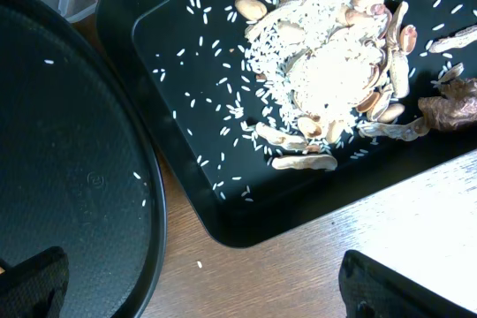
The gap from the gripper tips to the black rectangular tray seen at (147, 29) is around 7 in.
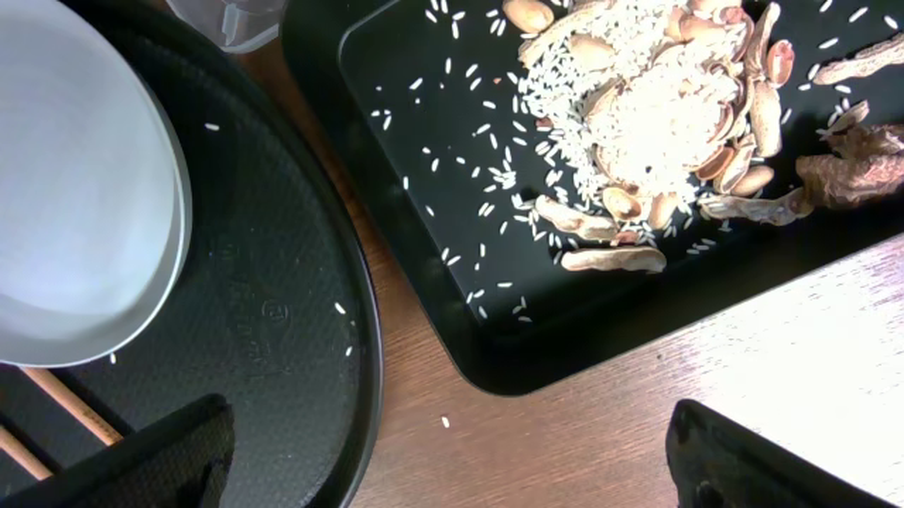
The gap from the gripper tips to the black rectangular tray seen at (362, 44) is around 7 in.
